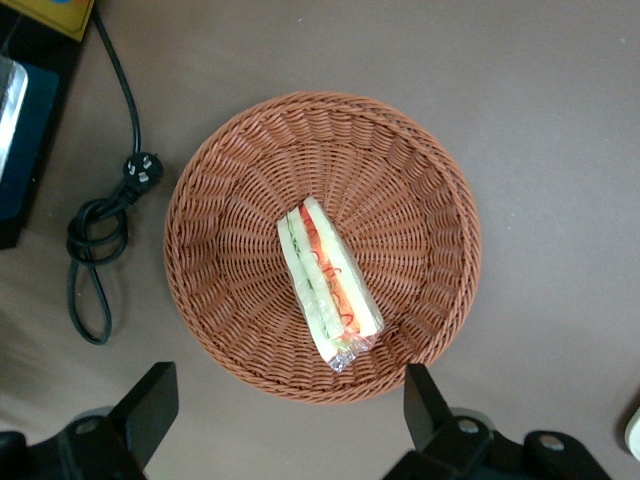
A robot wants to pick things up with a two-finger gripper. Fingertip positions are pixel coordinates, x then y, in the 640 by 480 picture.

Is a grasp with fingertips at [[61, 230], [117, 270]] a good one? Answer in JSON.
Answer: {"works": false, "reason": "off_balance"}

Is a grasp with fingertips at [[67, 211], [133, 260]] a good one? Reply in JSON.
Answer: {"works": true}

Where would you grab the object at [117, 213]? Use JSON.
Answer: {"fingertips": [[75, 205], [136, 237]]}

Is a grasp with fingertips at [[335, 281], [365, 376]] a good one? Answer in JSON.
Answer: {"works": false, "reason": "slips"}

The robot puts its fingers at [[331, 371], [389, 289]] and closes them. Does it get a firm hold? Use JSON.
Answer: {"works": true}

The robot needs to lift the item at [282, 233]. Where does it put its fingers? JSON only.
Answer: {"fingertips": [[307, 337], [374, 288]]}

